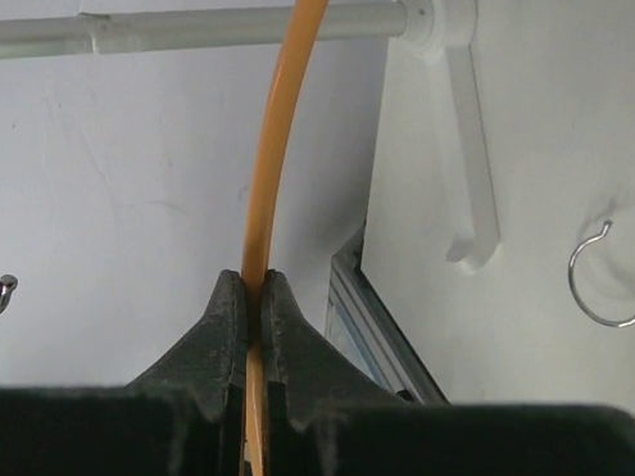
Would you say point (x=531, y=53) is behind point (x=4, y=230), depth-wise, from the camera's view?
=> No
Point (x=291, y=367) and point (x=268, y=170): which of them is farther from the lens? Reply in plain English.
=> Between point (x=268, y=170) and point (x=291, y=367), the one that lies farther from the camera is point (x=268, y=170).
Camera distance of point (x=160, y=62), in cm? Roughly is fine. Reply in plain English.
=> The z-distance from the camera to point (x=160, y=62) is 52 centimetres.
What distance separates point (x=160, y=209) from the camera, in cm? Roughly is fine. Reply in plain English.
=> The photo places point (x=160, y=209) at a depth of 61 centimetres.
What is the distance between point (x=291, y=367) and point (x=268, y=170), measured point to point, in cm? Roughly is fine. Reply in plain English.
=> Measured point to point, point (x=291, y=367) and point (x=268, y=170) are 5 centimetres apart.
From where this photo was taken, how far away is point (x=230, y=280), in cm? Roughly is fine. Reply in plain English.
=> Along the camera's viewing axis, point (x=230, y=280) is 13 centimetres out.
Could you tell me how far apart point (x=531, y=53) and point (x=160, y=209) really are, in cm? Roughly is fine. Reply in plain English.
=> Point (x=531, y=53) and point (x=160, y=209) sit about 42 centimetres from each other.
